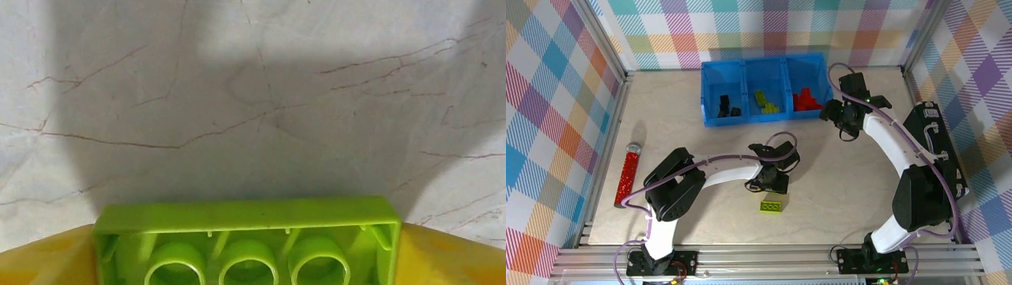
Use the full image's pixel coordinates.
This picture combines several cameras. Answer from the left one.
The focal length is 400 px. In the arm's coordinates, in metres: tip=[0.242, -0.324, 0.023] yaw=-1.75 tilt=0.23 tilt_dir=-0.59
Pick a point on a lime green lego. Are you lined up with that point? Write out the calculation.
Lime green lego: at (245, 266)
Going straight down, the gripper lands at: (247, 247)
Error right in the picture: about 0.000 m
Error up in the picture: about -0.004 m
Picture right, in the arm's axes = (cos(yaw), sin(yaw)) = (cos(-1.75), sin(-1.75)) = (-0.178, -0.984)
Picture up, in the arm's axes = (-sin(yaw), cos(yaw)) = (0.984, -0.178)
Move = error right * picture right + error up * picture up = 0.000 * (-0.178, -0.984) + (-0.004) * (0.984, -0.178) = (-0.004, 0.001) m
Target = tip + move = (0.242, -0.324) + (-0.004, 0.001) = (0.238, -0.323) m
Length of the move = sqrt((-0.004)^2 + 0.001^2) = 0.004 m
Lined up (within 0.02 m)? 0.004 < 0.02, so yes
